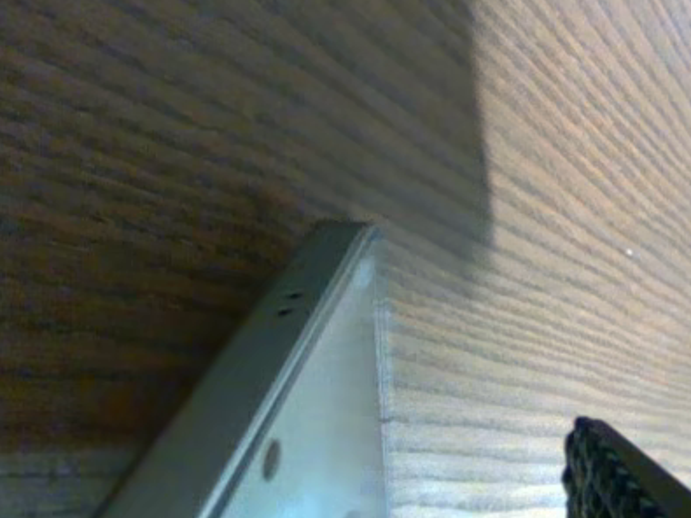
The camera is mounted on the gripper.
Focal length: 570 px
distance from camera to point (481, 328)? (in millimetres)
Roughly 124 mm.
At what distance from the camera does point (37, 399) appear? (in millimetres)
That's 77 mm.
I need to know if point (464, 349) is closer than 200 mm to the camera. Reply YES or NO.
YES
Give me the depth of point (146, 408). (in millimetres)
Its depth is about 86 mm.
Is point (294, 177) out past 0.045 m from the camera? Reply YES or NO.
YES
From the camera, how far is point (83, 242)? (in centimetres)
7.3 cm.
